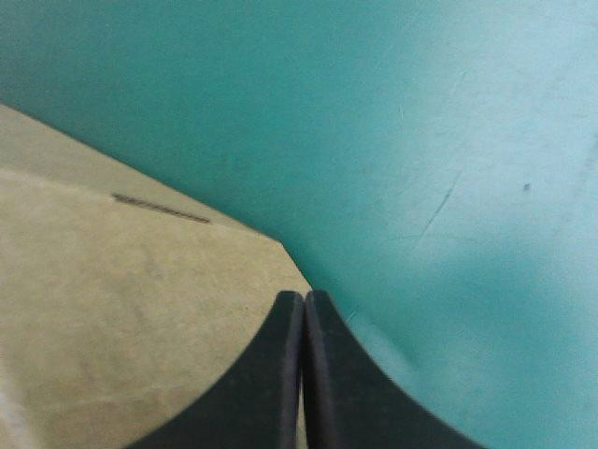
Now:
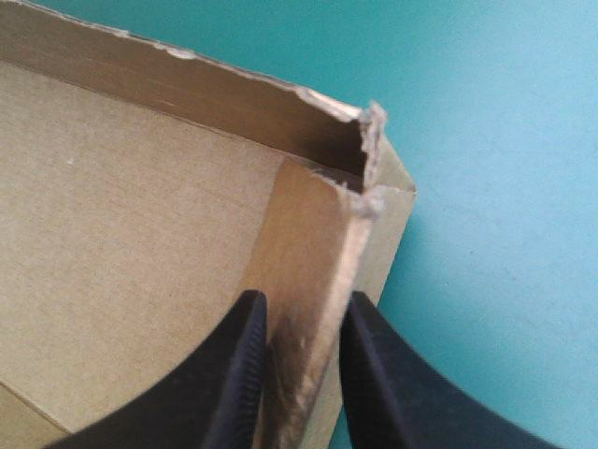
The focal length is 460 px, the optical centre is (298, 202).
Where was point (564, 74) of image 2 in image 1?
out of view
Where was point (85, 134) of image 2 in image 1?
out of view
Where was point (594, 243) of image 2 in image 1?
out of view
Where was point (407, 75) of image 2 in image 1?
out of view
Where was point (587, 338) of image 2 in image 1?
out of view
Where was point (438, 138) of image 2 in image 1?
out of view
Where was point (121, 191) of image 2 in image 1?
out of view
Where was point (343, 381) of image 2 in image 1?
on the gripper
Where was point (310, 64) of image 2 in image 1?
out of view
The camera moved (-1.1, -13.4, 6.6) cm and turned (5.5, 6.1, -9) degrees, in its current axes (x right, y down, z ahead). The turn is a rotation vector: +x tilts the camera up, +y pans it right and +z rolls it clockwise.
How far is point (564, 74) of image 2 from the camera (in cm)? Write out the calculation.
In image 1: out of view, so can't triangulate
Depth by eye ≈ 21.4 cm
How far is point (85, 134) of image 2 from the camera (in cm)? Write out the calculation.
In image 1: out of view, so can't triangulate
Depth by eye ≈ 25.5 cm
